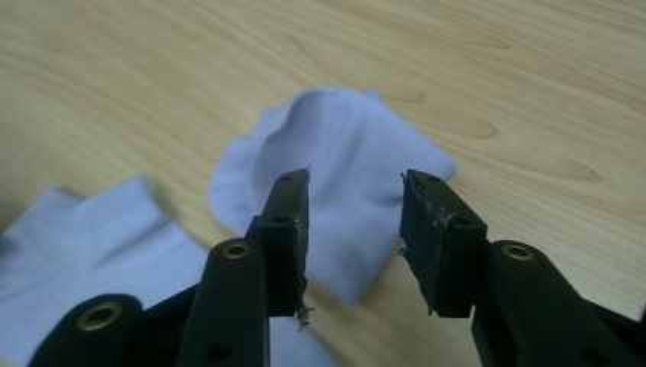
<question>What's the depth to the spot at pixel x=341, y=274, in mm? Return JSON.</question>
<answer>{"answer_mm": 140}</answer>
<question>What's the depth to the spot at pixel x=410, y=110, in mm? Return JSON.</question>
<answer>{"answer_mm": 184}</answer>
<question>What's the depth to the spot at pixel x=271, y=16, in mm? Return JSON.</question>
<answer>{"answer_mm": 228}</answer>
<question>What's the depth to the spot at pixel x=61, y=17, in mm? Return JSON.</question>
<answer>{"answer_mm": 243}</answer>
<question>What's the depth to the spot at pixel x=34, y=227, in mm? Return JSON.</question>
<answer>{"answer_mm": 161}</answer>
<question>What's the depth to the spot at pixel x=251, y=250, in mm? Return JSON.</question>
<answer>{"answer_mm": 71}</answer>
